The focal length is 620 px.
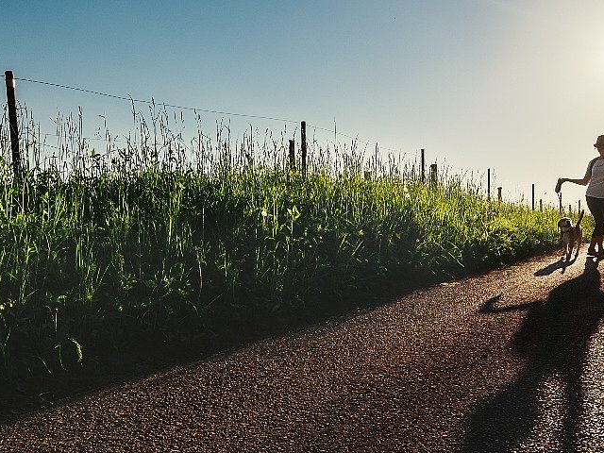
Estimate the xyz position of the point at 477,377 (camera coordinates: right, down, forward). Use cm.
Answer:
(116, 100, 401)

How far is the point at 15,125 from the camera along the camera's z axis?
26.0ft

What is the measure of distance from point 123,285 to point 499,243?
266 inches

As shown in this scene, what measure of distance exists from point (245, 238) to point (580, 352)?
3640 mm

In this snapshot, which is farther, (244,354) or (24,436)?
(244,354)

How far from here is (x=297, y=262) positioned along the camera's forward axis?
269 inches

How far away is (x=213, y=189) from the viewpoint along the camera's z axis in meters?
8.27

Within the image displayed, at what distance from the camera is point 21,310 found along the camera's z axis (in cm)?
474

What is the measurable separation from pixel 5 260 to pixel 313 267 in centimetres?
302

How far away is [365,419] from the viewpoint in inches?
138

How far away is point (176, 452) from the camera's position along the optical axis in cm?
331

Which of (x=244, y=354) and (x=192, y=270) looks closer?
(x=244, y=354)

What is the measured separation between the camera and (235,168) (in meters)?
9.52

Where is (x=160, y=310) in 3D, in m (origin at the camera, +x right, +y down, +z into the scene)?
(-1.20, 0.73, 5.48)

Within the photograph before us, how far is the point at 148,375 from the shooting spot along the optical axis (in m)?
4.60

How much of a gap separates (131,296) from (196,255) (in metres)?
0.84

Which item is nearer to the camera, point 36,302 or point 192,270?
point 36,302

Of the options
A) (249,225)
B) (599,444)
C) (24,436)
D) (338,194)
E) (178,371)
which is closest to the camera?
(599,444)

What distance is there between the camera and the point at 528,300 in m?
6.35

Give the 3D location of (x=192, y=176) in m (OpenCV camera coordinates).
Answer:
(-1.51, -0.70, 8.80)

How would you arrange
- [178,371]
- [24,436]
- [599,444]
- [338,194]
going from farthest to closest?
[338,194] > [178,371] > [24,436] > [599,444]

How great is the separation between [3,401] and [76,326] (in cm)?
86

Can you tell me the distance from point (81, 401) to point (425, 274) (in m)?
4.99
